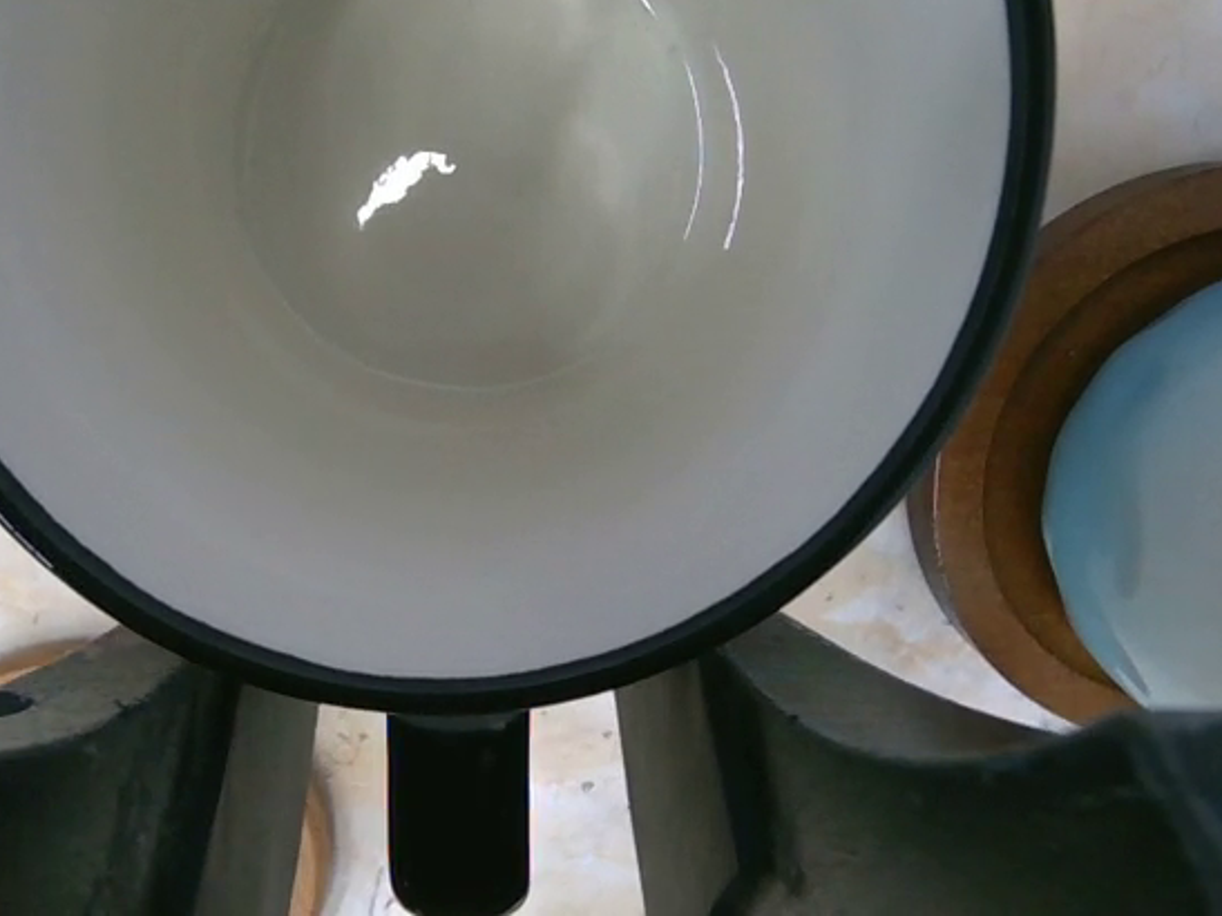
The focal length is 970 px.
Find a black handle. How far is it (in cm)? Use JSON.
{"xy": [459, 829], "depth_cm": 10.4}
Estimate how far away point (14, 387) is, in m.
0.08
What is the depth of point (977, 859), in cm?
4.5
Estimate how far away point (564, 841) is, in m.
0.20
